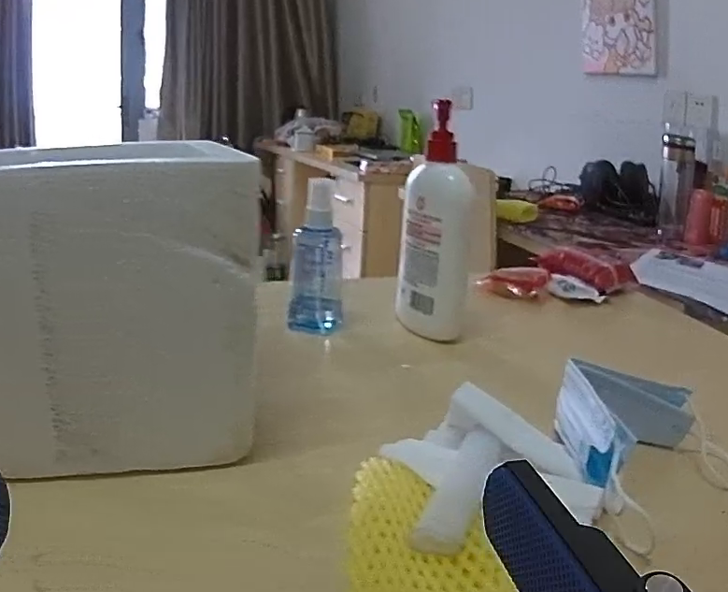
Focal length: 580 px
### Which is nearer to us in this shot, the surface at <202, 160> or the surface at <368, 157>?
the surface at <202, 160>

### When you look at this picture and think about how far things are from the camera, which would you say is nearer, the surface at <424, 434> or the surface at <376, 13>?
the surface at <424, 434>

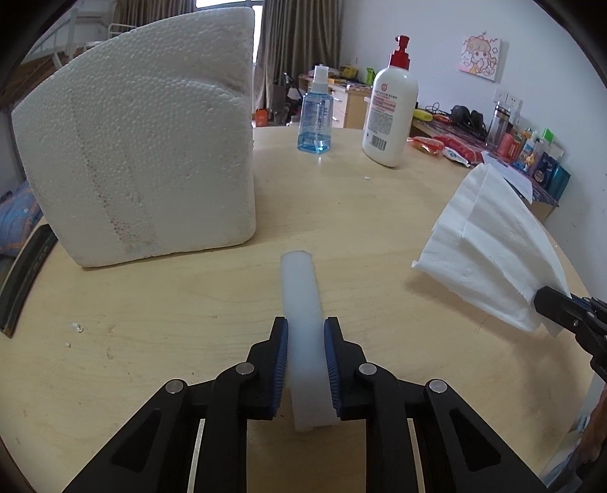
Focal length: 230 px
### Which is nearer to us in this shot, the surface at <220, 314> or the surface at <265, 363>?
the surface at <265, 363>

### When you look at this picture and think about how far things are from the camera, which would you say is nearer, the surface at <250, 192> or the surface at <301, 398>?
the surface at <301, 398>

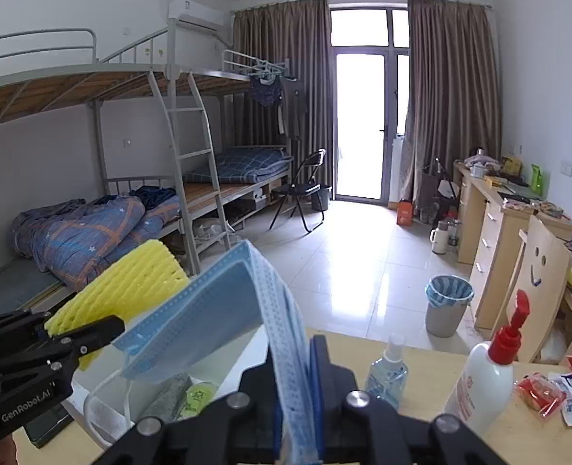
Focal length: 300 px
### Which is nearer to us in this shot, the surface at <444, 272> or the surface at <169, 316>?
the surface at <169, 316>

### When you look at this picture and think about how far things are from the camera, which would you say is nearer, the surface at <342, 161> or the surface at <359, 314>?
the surface at <359, 314>

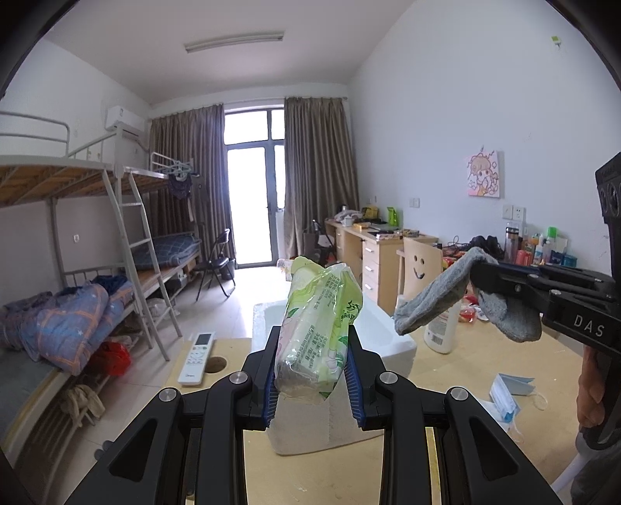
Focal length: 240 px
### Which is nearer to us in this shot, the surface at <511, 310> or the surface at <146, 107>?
the surface at <511, 310>

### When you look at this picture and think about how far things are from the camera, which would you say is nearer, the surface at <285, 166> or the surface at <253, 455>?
the surface at <253, 455>

